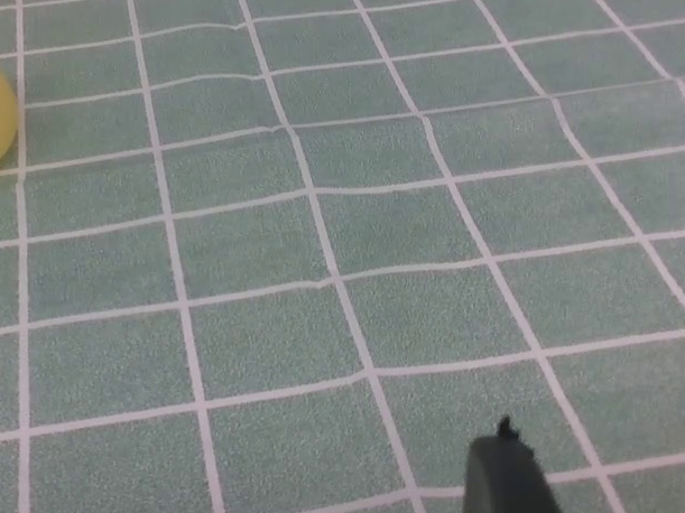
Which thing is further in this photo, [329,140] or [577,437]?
[329,140]

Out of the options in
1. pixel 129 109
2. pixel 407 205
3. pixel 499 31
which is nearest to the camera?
pixel 407 205

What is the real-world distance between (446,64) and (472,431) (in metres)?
0.18

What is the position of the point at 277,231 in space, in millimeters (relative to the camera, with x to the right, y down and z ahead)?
(-21, -8, 322)

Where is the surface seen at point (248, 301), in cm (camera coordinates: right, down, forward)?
(-2.8, 1.3, 29.9)

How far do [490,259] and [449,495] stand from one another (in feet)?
0.29

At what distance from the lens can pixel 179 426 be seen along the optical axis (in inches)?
10.39

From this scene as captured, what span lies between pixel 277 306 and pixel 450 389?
5.6 centimetres

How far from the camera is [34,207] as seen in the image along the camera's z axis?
0.33m

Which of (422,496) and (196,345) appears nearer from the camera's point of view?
(422,496)

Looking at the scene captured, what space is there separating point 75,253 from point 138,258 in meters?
0.02

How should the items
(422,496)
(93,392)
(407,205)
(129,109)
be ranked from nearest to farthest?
(422,496) → (93,392) → (407,205) → (129,109)

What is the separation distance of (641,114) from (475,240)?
91 mm

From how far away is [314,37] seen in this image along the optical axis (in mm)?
412

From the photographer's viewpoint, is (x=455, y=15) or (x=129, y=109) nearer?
(x=129, y=109)

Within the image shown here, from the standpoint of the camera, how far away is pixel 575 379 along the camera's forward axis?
0.28 metres

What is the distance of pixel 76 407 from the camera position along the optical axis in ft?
0.88

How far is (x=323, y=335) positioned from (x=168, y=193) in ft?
0.27

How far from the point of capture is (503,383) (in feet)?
0.91

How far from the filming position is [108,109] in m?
0.38

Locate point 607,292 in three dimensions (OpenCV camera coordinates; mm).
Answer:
(75, 10, 303)

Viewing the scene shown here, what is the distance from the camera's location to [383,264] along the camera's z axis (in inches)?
12.23

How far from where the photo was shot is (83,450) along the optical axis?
25.8 cm
